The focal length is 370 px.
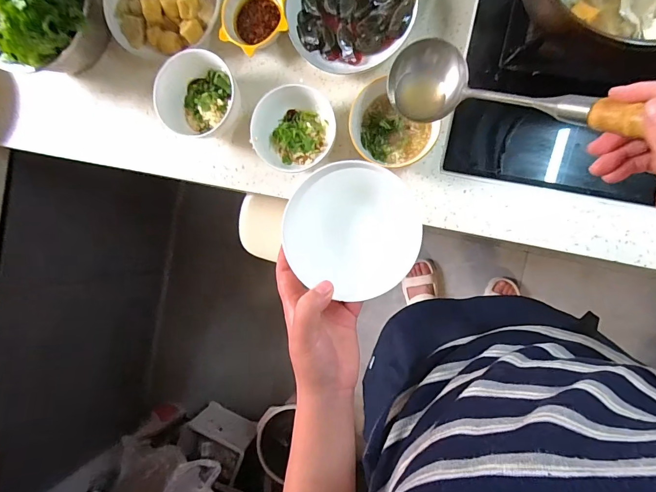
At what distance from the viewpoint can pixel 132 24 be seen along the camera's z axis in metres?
0.64

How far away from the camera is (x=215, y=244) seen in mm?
1633

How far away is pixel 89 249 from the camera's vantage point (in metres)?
1.18

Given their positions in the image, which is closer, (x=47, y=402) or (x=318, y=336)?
(x=318, y=336)

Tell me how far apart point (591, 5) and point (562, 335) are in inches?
14.35

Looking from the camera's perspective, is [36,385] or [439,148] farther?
[36,385]

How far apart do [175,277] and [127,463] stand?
0.67 metres

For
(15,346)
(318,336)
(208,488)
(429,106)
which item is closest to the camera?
(318,336)

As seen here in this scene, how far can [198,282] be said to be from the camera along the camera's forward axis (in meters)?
1.62

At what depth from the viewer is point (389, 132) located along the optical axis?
0.55 m

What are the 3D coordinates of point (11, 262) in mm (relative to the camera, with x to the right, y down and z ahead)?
(-699, 37, 893)

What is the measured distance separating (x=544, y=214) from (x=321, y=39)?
434mm

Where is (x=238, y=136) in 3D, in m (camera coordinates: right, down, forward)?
(-0.148, -0.186, 0.646)

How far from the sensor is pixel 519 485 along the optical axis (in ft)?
0.64

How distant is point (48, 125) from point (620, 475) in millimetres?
945

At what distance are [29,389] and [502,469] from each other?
1.25 metres

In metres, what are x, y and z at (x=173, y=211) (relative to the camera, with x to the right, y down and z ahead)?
(-0.577, -0.133, 1.469)

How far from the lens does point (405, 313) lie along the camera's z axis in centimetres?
72.4

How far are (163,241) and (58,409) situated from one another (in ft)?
2.00

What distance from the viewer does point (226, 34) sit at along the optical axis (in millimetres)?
603

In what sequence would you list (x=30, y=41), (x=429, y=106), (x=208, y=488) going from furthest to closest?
(x=208, y=488), (x=30, y=41), (x=429, y=106)

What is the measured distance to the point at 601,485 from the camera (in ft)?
0.59

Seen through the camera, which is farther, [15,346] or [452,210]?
[15,346]
